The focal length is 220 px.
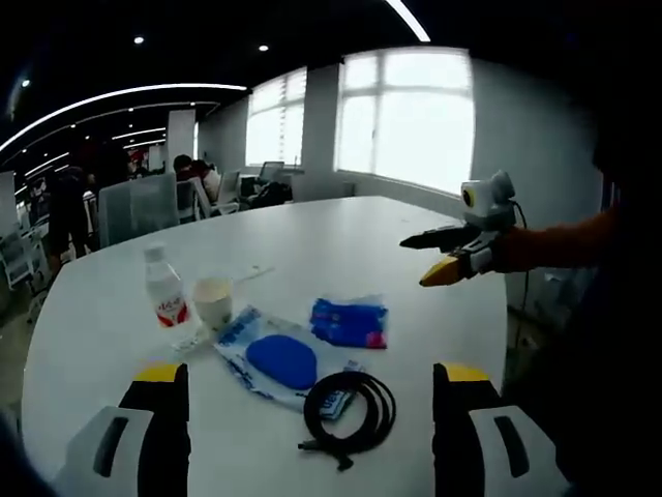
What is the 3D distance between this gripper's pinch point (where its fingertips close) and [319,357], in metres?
0.202

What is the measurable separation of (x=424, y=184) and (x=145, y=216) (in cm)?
251.2

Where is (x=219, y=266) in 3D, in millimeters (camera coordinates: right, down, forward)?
(-269, 9, 544)

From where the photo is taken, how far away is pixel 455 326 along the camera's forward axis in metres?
0.375

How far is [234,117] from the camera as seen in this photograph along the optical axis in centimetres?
434.2

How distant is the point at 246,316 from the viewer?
1.135 ft

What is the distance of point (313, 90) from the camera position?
266.3 centimetres

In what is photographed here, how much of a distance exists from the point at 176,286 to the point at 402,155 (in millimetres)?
2638

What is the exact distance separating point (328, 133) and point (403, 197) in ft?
4.888

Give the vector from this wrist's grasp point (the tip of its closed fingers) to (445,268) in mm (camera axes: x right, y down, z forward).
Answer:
(132, -45, 78)

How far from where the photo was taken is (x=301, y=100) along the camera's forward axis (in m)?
2.962

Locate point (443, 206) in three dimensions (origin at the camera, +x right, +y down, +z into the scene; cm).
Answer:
(131.3, -60.8, 203.2)

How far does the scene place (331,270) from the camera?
22.04 inches

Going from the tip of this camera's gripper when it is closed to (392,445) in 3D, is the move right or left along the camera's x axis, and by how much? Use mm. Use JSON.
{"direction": "right", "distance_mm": 88}

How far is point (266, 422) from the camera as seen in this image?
21.0 cm

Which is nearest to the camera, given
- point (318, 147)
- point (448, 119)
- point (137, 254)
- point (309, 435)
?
point (309, 435)

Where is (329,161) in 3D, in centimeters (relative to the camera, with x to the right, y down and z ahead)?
(12.8, -148.9, 295.4)

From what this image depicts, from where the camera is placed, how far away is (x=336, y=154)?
9.376 feet

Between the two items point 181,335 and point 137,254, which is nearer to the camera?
point 181,335

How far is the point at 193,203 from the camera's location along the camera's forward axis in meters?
1.848

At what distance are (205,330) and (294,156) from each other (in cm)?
369.9

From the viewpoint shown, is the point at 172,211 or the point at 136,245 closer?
the point at 136,245

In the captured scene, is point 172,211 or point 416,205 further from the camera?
point 416,205

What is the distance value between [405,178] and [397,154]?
1.030 feet

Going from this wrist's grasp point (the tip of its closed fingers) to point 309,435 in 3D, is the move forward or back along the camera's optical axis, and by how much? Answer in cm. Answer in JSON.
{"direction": "forward", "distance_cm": 7.6}

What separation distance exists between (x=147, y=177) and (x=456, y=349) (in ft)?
4.394

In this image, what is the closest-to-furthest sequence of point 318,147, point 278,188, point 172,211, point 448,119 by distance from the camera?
point 172,211 → point 448,119 → point 278,188 → point 318,147
